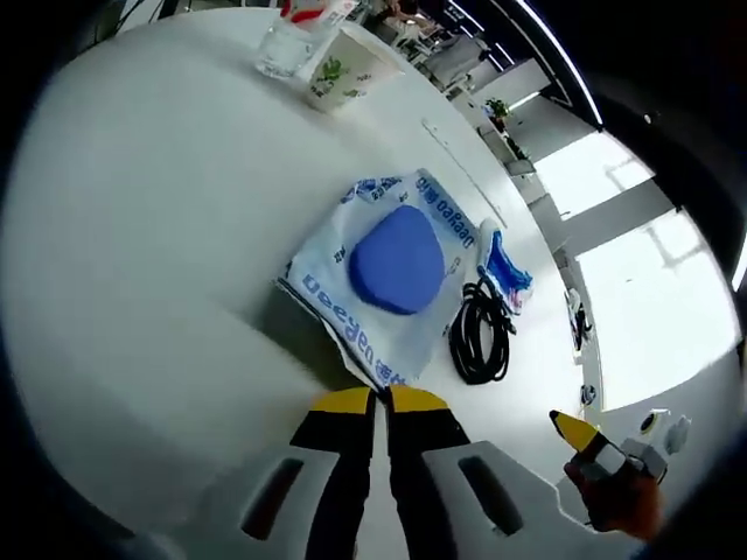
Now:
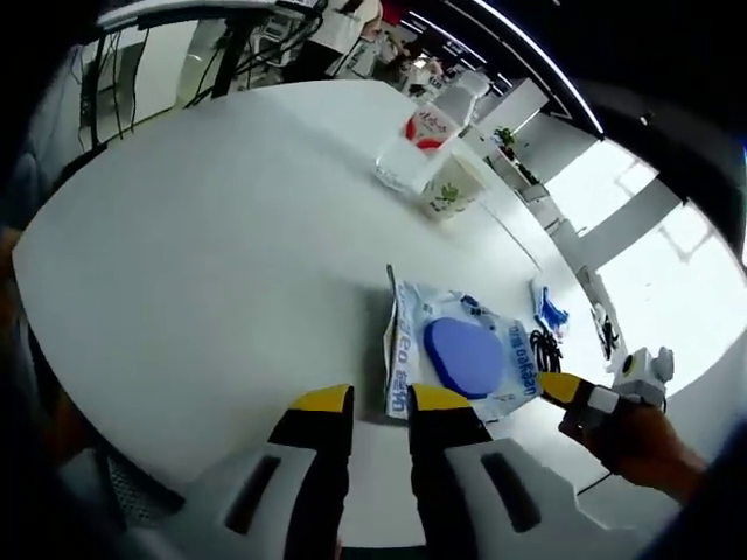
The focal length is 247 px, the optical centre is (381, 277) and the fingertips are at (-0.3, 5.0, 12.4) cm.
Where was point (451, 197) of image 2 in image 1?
[332, 74]
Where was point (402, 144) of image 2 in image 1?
[277, 22]
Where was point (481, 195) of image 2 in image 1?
[379, 69]
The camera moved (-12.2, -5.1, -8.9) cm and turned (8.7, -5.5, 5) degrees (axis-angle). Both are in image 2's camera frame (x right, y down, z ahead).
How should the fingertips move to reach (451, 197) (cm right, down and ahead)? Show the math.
Match in image 1: (332, 74)
Lens distortion: too large to triangulate
Estimated depth ≈ 27.6 cm
Right of the camera ≈ 8.3 cm
Down from the camera ≈ -9.6 cm
From the fingertips = (right, down, depth) − fingertips = (8.3, -9.6, 27.6) − (-0.3, 5.0, 12.4) = (8.6, -14.6, 15.2) cm
Is that point where the fingertips would close? no
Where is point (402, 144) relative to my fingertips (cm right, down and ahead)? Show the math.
Match in image 1: (277, 22)
Lens distortion: too large to triangulate
Estimated depth ≈ 24.5 cm
Right of the camera ≈ 2.3 cm
Down from the camera ≈ -14.9 cm
From the fingertips = (right, down, depth) − fingertips = (2.3, -14.9, 24.5) − (-0.3, 5.0, 12.4) = (2.6, -19.9, 12.1) cm
Is that point where the fingertips would close? no
